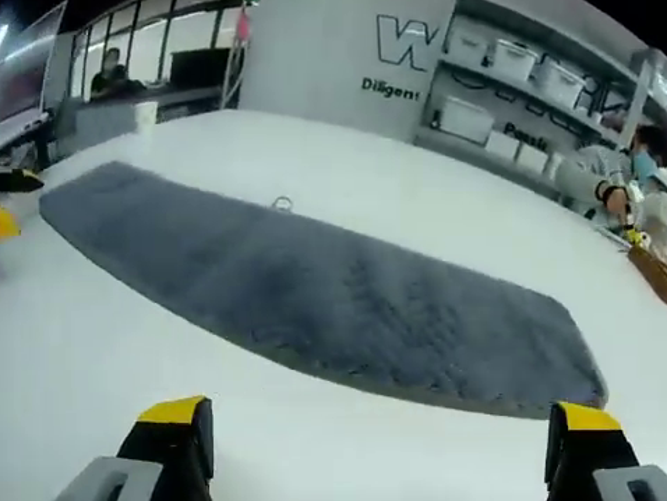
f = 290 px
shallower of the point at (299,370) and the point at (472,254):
the point at (299,370)
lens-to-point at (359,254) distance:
28.5 cm
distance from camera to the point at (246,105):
254.1 cm
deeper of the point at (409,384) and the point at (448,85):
the point at (448,85)
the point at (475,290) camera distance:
26.9 cm
